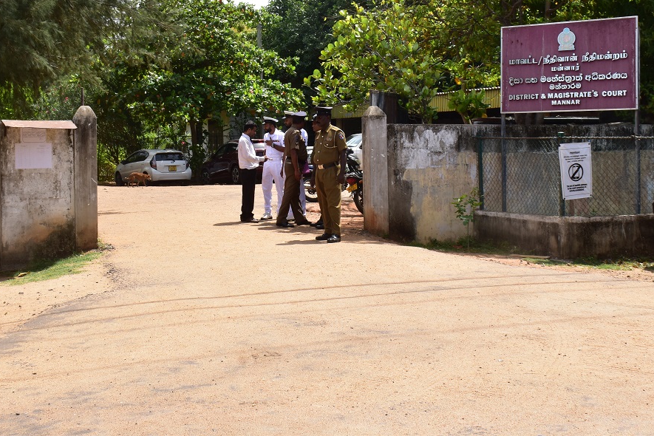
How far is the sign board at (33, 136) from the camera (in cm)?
1028.1
